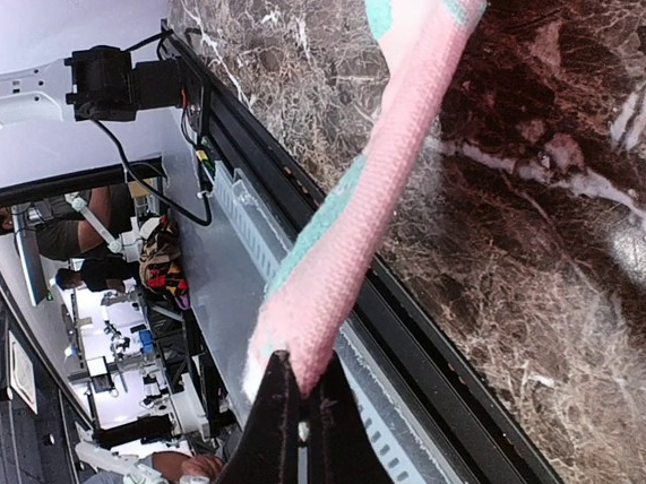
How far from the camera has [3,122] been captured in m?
0.320

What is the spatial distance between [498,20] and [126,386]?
3.601m

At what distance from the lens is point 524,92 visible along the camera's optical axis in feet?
0.363

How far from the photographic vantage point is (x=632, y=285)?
3.61 inches

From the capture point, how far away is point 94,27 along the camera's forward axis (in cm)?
49.1

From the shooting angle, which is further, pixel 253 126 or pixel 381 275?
pixel 253 126

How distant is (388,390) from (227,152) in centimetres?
26.4

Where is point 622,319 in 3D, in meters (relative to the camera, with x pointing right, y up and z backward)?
(0.095, -0.025, -0.096)

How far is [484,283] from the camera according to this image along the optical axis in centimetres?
14.5

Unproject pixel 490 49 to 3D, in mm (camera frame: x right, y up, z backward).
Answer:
(60, 67, -116)

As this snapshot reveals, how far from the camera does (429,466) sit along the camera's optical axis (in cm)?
18.8

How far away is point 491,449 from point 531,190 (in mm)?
119

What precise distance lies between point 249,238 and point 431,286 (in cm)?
21.5

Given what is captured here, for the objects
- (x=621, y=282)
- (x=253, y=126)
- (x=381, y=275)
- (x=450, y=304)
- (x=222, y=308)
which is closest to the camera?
(x=621, y=282)

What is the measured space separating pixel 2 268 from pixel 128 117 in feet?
15.481

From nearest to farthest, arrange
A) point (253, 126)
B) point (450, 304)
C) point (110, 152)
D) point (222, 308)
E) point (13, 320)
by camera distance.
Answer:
point (450, 304), point (253, 126), point (222, 308), point (110, 152), point (13, 320)

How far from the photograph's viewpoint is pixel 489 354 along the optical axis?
14.8cm

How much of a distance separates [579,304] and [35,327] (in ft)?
18.514

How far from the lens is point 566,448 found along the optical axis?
0.117m

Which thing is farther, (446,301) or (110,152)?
(110,152)

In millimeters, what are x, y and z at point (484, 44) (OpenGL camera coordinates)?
(58, 69, -117)

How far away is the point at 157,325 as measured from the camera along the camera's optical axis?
3.272m

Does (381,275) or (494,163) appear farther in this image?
(381,275)
